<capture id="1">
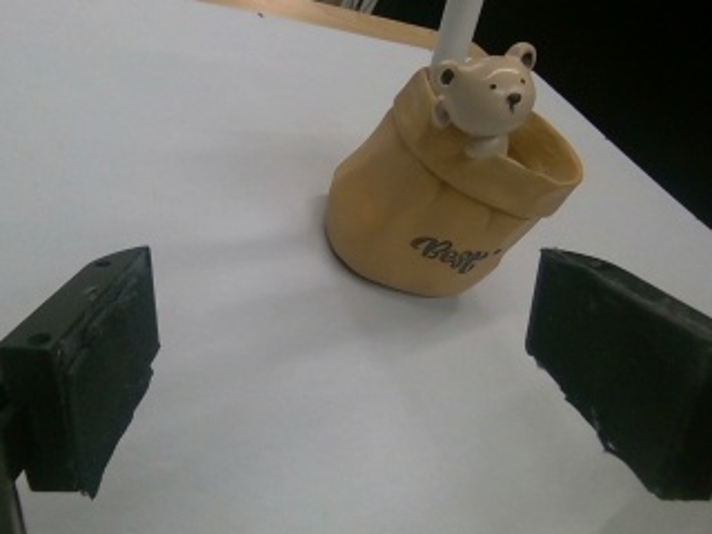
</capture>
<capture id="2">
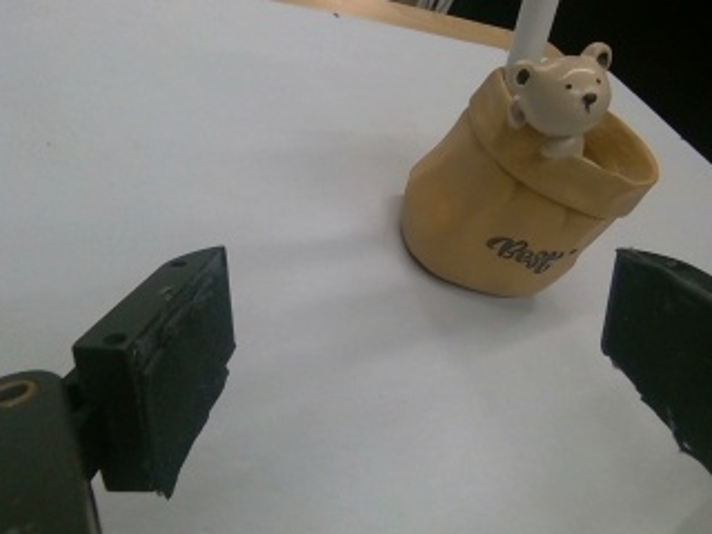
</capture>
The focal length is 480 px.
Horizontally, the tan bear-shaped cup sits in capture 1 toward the right.
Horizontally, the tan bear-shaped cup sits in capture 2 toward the right.
